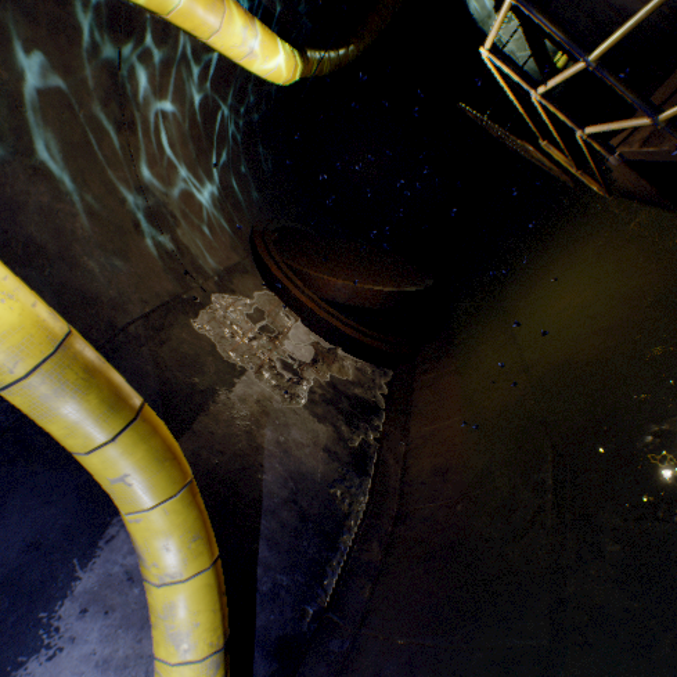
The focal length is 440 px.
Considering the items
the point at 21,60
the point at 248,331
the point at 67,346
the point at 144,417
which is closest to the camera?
the point at 67,346

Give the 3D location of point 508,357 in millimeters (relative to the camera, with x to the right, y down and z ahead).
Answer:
(1821, 230, 4829)

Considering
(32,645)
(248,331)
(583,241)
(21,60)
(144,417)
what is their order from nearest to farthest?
(144,417) → (32,645) → (21,60) → (248,331) → (583,241)

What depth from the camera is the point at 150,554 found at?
2251 millimetres

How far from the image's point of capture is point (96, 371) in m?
2.03

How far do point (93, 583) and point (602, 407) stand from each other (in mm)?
3694

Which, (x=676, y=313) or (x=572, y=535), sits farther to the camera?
(x=676, y=313)

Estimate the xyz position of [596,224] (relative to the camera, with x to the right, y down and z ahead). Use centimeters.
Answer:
(308, -133, 555)

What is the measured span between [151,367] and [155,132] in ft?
8.62

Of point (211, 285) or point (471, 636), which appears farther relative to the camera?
point (211, 285)

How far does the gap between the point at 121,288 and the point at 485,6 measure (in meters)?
15.3

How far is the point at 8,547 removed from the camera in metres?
2.60

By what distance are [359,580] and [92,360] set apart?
8.29 ft

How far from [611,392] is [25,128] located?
458cm

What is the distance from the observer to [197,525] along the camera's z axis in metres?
2.35

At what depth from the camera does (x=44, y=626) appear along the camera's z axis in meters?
2.56

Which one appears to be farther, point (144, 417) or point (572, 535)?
point (572, 535)

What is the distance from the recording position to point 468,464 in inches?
152

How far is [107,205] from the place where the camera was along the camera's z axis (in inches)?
153

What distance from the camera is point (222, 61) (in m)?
5.66

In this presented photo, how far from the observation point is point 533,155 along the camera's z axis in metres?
6.54

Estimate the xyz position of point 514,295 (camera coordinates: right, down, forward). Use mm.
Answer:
(2440, -569, 6339)

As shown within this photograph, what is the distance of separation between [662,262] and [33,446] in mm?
4999
